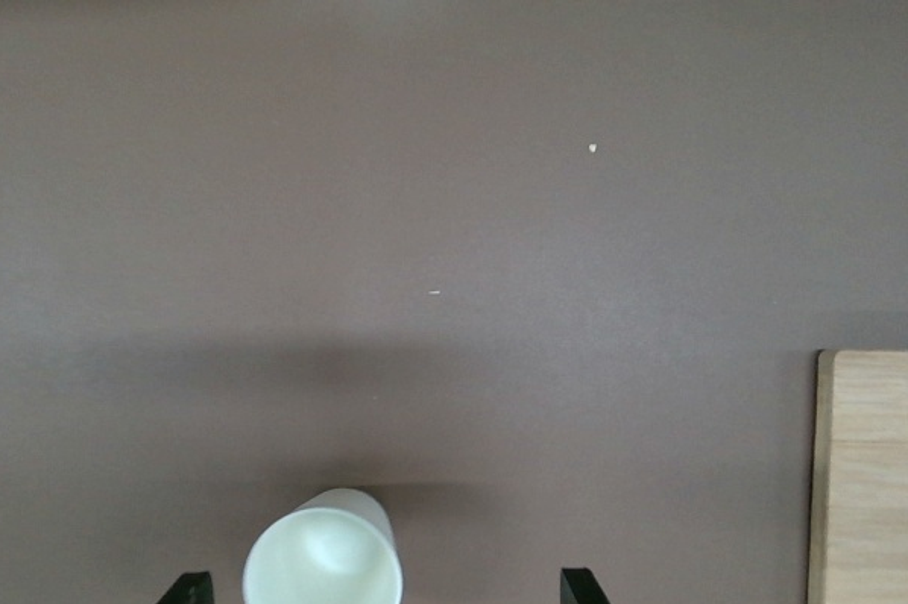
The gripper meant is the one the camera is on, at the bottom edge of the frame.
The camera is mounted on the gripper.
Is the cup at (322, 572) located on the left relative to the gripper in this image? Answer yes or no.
yes

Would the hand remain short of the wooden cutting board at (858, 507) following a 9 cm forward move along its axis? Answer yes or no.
yes

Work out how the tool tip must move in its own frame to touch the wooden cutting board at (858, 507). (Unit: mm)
right 261 mm, down 41 mm, forward 164 mm

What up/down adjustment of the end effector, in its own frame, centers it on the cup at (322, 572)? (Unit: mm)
down 87 mm

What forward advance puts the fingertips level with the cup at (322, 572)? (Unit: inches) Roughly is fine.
roughly 7 in

